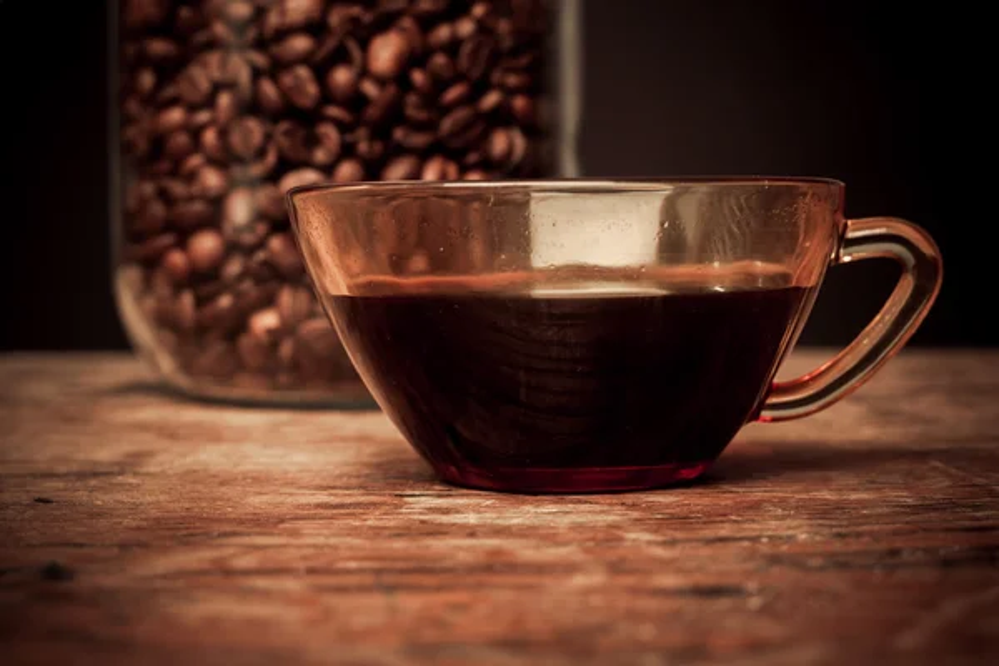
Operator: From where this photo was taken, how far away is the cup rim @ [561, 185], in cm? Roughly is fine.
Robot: 35
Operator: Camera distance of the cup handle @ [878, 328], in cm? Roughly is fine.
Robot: 38
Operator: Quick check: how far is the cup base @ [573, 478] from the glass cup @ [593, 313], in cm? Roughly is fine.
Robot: 3
